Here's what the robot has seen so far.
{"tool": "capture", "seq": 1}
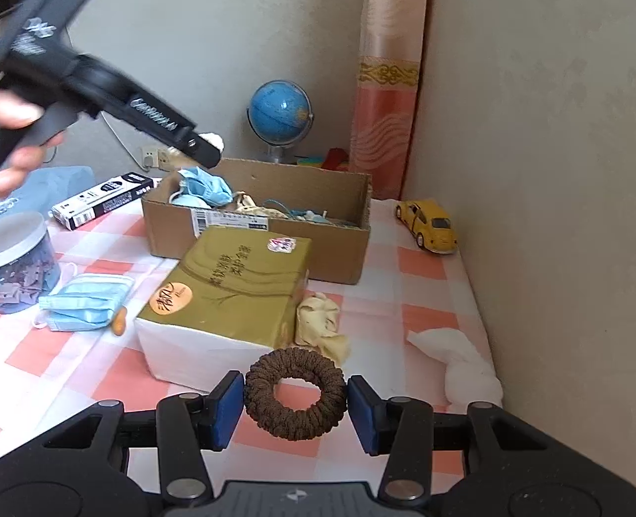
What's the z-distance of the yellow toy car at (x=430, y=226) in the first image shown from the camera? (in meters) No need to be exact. That's 0.43 m.
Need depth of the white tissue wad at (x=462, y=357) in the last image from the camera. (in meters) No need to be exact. It's roughly 0.25 m from the lens.
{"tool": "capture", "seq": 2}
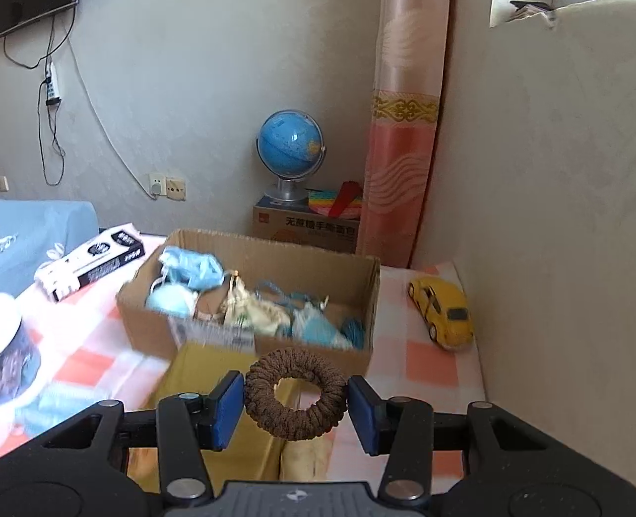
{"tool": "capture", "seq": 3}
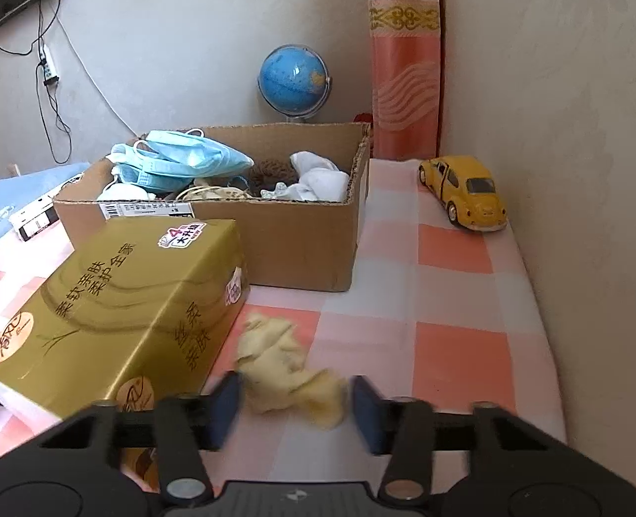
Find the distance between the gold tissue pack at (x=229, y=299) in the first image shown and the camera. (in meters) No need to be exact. Maybe 0.23 m.
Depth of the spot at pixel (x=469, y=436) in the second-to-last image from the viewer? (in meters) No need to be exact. It's 0.08 m away.
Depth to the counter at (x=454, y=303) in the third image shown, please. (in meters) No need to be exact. It's roughly 0.22 m from the lens.
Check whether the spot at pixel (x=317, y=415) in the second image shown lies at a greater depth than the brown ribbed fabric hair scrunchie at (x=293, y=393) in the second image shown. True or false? false
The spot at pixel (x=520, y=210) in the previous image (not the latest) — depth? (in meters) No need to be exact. The depth is 0.33 m.
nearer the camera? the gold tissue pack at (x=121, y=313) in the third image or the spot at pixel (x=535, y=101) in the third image Should be the gold tissue pack at (x=121, y=313) in the third image.
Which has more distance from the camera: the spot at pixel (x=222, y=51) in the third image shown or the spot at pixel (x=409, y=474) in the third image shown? The spot at pixel (x=222, y=51) in the third image shown is deeper.
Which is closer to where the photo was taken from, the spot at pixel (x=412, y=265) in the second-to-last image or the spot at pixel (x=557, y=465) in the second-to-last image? The spot at pixel (x=557, y=465) in the second-to-last image sits closer.
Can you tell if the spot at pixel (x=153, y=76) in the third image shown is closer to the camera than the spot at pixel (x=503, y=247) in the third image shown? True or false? false
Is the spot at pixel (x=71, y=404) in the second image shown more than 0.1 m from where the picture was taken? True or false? true
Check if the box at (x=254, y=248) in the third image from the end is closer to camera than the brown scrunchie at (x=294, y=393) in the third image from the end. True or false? false
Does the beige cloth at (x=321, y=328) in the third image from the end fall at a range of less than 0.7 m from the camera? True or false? true
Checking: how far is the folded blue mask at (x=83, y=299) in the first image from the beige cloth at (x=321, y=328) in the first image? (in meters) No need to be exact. Straight line: 0.20 m.
